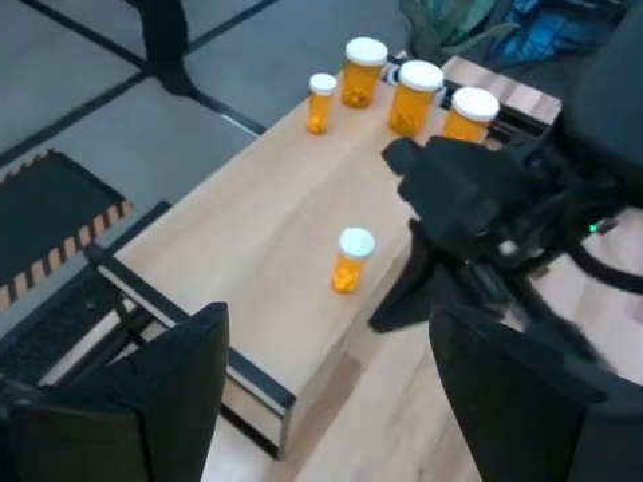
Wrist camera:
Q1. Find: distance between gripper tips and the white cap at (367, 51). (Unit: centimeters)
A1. Approximately 43.5 cm.

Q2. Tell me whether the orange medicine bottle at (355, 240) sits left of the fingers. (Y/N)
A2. N

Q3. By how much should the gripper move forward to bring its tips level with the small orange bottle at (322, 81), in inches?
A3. Close to 14.7 in.

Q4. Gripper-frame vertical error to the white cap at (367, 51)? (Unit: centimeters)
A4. The up/down offset of the white cap at (367, 51) from the tool axis, in gripper coordinates, is 9.4 cm up.

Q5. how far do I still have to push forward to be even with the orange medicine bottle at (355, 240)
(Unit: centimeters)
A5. 21.2 cm more.

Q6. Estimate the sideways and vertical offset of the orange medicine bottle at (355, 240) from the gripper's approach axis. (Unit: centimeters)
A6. Go 3.9 cm to the right and 5.2 cm down.

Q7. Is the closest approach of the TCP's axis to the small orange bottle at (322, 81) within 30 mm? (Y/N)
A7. N

